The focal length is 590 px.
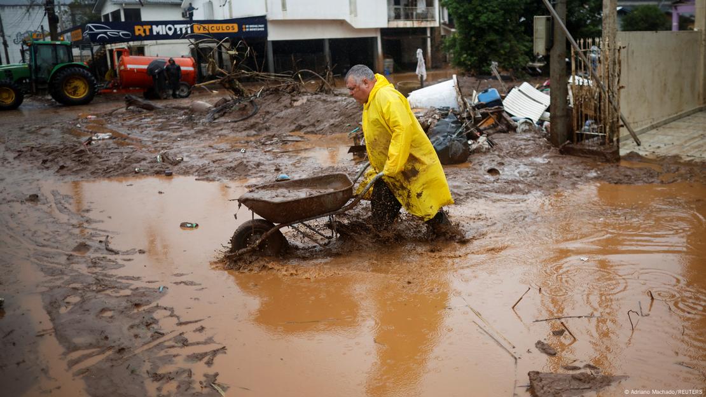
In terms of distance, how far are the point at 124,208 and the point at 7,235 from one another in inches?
56.2

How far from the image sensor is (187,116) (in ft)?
54.2

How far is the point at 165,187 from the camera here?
28.8ft

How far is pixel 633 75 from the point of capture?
9.76 metres

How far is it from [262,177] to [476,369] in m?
6.15

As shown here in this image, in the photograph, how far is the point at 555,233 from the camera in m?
5.94

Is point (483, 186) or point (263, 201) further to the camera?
point (483, 186)

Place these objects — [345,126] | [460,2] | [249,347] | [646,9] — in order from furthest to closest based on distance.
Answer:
[646,9] > [460,2] > [345,126] > [249,347]

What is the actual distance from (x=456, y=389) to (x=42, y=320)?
3020 mm

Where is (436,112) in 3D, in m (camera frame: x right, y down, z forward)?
(1.46, -1.50, 10.41)

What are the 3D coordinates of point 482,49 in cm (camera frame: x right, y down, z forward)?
(513, -588, 2347)

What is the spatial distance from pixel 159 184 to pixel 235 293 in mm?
4720

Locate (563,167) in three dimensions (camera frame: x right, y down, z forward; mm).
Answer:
(3052, -446, 8578)

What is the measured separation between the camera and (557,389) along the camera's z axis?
3248mm

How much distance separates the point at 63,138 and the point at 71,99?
26.0 ft

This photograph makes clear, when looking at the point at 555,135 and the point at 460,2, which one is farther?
the point at 460,2

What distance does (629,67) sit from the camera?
963cm

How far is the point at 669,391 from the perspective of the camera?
321 centimetres

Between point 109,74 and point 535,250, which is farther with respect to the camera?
point 109,74

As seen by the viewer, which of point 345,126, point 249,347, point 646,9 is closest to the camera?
point 249,347

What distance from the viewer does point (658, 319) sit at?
3988mm

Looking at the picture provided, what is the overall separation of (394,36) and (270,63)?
378 inches

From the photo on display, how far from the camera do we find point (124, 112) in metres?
18.5
